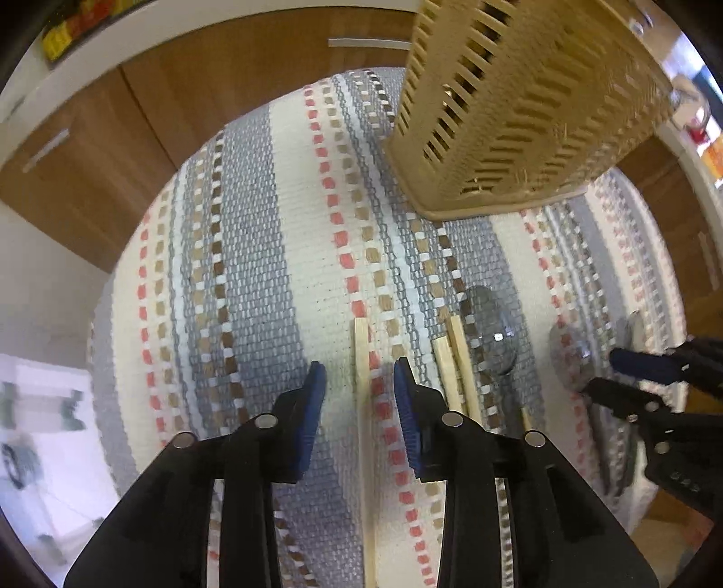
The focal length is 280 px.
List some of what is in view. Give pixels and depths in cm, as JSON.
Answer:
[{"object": "chopstick", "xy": [362, 358], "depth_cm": 13.4}]

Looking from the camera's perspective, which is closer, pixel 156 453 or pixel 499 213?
pixel 156 453

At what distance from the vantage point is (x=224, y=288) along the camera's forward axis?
13.6cm

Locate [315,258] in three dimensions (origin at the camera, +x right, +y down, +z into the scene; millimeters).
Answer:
(-24, -22, 144)

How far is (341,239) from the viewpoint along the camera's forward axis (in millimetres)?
148

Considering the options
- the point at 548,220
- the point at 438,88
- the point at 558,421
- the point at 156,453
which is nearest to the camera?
the point at 438,88

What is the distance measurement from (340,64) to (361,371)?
0.986 ft

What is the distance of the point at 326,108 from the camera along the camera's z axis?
17.0 centimetres

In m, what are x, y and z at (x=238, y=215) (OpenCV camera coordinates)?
(-0.072, -0.050, 0.147)

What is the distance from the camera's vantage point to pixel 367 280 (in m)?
0.144

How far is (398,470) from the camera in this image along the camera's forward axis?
0.122m

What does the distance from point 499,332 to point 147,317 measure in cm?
20.4

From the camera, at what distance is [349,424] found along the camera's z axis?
0.126 meters

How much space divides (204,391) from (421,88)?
0.183 m

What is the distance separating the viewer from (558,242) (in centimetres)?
16.1

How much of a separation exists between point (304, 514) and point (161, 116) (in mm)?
414

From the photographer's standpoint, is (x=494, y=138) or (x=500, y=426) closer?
(x=494, y=138)

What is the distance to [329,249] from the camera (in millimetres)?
146
